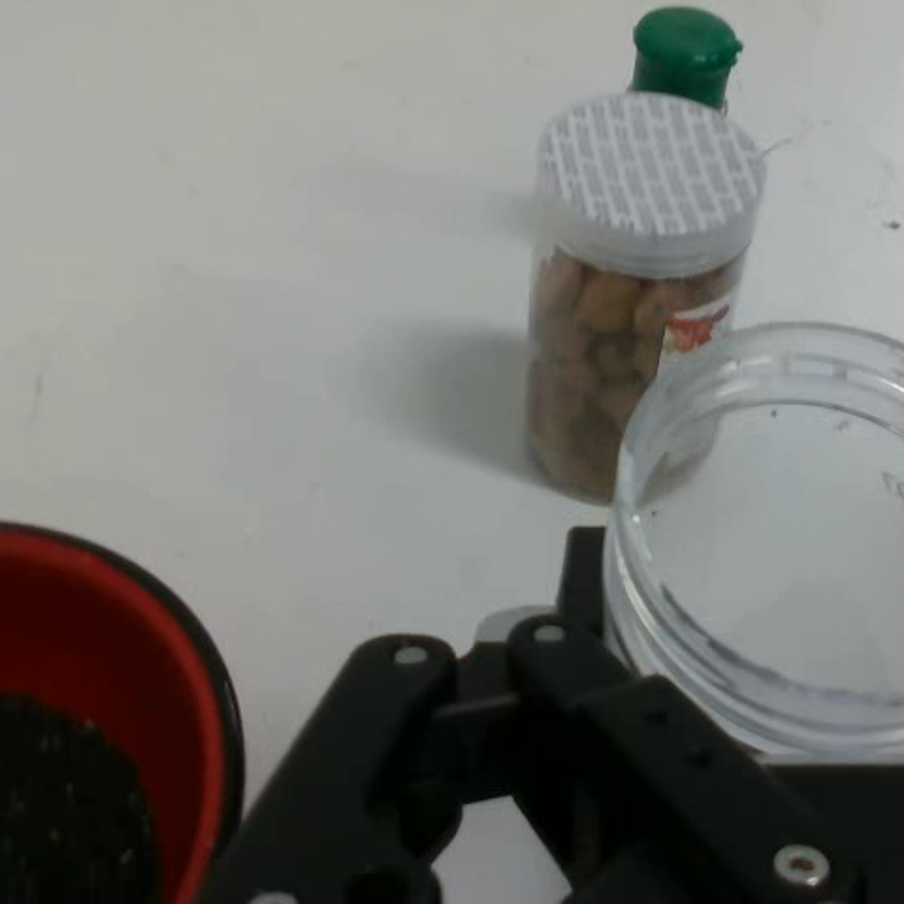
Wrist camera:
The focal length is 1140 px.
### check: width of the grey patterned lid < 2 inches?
No.

